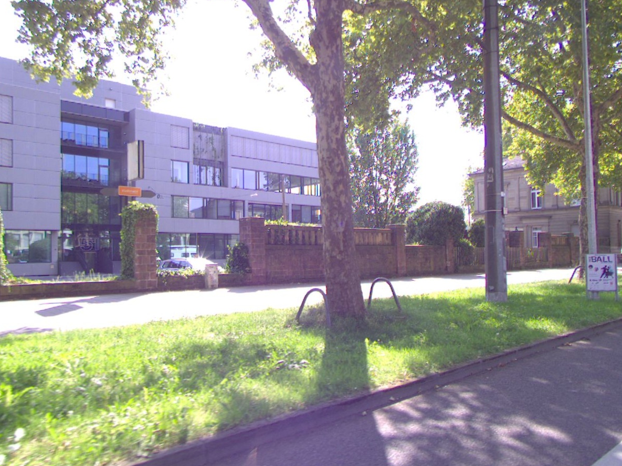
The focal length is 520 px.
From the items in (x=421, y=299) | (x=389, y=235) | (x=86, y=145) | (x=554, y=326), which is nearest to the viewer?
(x=554, y=326)

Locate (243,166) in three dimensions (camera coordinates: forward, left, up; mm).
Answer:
(63111, 8325, 7823)

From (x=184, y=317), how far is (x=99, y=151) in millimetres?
48762

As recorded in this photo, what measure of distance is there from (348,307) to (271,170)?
58.2 meters

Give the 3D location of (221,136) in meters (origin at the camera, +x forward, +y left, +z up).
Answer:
(61.04, 10.67, 11.04)

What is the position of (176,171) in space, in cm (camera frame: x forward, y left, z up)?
(5801, 1530, 679)

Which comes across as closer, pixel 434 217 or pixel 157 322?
pixel 157 322

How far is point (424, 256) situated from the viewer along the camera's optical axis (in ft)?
91.6

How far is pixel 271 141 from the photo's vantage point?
218ft

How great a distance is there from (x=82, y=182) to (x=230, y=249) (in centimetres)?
3623

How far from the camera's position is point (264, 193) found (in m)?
65.4

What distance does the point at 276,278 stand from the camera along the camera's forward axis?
66.1 feet

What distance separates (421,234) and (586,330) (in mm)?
20578

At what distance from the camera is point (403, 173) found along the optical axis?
44.4m

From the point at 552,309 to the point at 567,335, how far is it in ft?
7.61

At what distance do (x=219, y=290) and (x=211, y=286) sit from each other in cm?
140

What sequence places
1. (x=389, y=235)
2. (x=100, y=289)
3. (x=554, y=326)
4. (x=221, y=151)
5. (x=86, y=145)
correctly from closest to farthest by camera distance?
(x=554, y=326) < (x=100, y=289) < (x=389, y=235) < (x=86, y=145) < (x=221, y=151)

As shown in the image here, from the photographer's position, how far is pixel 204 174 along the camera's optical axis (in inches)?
2444

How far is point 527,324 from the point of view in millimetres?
9060

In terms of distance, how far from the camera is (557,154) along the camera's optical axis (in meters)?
32.3

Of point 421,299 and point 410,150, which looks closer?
point 421,299

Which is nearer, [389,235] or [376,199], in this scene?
[389,235]

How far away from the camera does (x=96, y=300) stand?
42.1 feet
